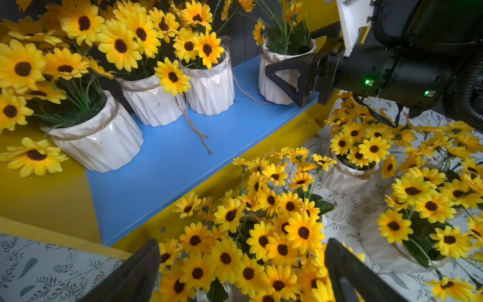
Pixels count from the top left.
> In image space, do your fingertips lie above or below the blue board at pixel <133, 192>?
below
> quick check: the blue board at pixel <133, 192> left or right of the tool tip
left
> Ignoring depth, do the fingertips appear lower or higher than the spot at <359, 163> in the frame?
lower
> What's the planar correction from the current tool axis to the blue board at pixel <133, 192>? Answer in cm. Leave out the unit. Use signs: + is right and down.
[-14.9, 6.5]
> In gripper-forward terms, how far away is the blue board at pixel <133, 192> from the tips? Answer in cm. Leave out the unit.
12.1
